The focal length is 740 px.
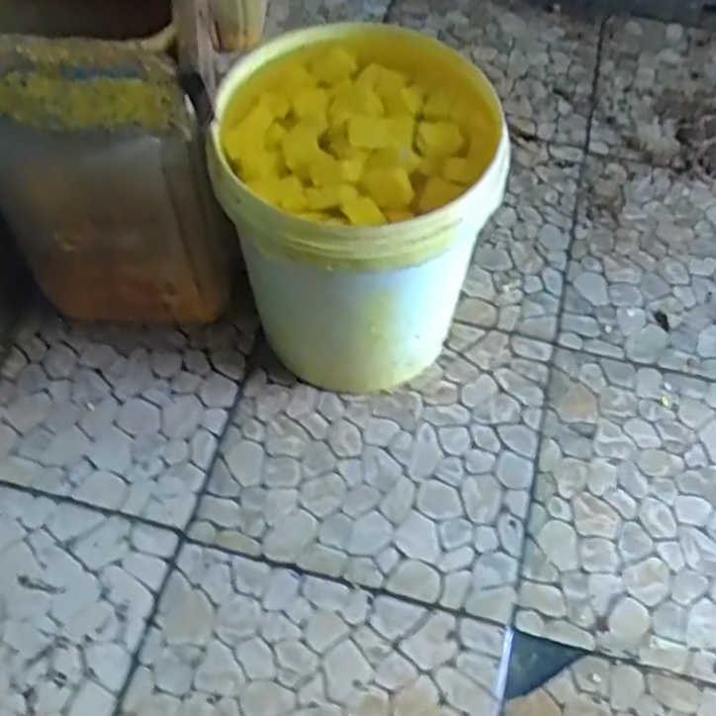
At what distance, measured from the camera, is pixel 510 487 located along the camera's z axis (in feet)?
3.046

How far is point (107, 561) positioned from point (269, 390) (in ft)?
0.964

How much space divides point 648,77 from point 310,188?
31.47 inches

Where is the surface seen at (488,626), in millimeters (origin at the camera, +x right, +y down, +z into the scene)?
(148, 306, 840)

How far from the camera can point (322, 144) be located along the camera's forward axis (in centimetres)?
78.7

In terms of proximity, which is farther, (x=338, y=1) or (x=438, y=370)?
(x=338, y=1)

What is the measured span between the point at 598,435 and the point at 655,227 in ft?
1.215

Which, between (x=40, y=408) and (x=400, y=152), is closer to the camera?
(x=400, y=152)

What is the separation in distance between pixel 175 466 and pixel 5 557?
217 millimetres

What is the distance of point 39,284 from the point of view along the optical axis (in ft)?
3.155

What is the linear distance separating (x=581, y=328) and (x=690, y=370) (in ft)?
0.507

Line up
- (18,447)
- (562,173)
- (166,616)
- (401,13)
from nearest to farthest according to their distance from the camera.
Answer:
(166,616), (18,447), (562,173), (401,13)

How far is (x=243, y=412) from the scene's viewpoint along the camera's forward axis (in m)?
0.973

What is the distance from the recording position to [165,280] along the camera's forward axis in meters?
0.904

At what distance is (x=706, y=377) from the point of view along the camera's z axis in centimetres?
100.9

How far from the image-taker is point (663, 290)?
1.083 metres

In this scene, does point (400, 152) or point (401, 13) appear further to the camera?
point (401, 13)

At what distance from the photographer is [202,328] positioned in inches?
40.07

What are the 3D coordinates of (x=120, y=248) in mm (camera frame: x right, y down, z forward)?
(-272, -125, 843)

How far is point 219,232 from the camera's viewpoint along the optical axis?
896 mm

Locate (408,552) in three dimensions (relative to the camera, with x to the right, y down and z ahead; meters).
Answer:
(0.061, 0.233, 0.883)

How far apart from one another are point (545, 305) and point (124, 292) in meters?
0.577

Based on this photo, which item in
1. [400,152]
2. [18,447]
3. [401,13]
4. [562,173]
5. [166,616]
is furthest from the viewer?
[401,13]
